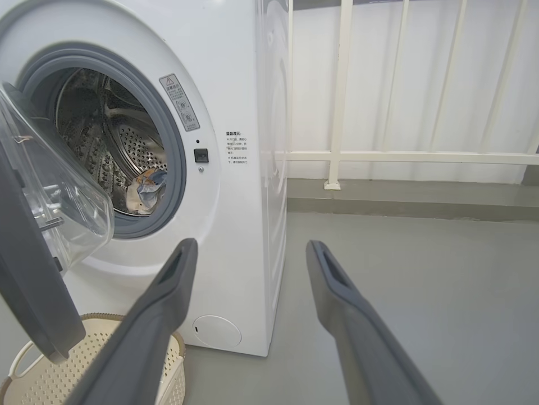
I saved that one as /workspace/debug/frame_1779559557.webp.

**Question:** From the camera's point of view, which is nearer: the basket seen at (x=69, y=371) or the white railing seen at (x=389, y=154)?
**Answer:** the basket

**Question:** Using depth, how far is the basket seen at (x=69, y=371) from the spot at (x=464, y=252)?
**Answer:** around 1158 mm

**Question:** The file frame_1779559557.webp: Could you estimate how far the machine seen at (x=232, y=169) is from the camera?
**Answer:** around 399 mm

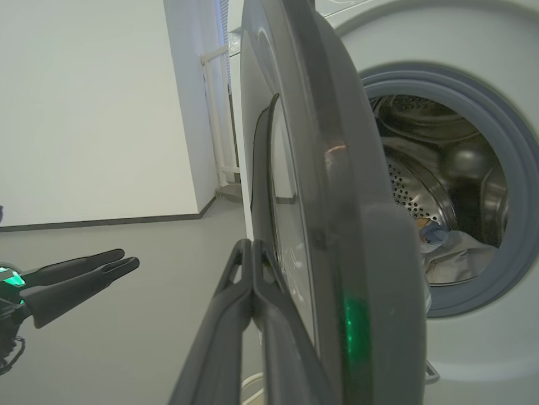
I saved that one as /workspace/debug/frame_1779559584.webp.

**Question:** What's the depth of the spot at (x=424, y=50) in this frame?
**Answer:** around 286 mm

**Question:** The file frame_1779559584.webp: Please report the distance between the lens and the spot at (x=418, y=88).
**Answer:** around 299 mm

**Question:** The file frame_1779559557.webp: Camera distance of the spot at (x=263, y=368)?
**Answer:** around 571 mm

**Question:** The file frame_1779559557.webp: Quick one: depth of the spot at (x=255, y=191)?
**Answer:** around 410 mm

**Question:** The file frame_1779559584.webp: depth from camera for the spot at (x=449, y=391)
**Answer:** around 357 mm

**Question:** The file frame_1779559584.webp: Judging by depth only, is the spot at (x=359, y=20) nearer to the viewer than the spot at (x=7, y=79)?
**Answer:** yes

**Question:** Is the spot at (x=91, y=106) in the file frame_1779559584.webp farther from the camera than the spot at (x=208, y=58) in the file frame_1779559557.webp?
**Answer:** yes

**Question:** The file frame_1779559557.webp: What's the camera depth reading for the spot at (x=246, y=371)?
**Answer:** around 564 mm

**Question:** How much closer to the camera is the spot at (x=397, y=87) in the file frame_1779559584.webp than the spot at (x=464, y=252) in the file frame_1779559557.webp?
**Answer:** 645 mm

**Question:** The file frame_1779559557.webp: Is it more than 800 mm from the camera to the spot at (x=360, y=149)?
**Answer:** yes

